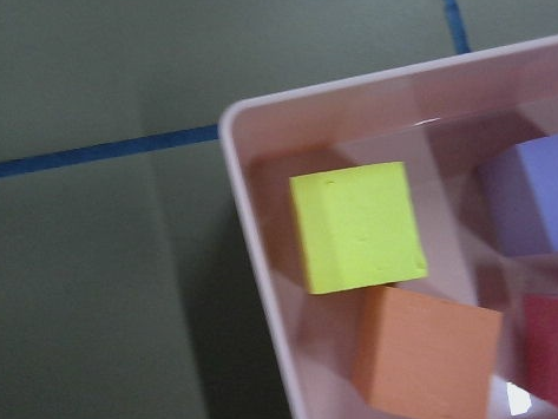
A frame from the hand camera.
Work out how far the surface at (96, 267) is from the surface at (142, 246).
Roughly 3.1 cm.

What is the distance between the surface at (551, 224) and the surface at (411, 348), measured point to point?
Roughly 9.9 cm.

Please report the distance between the lens and the surface at (142, 246).
Roughly 34.3 cm.

what depth is the surface at (158, 133) at
Roughly 35.1 cm.

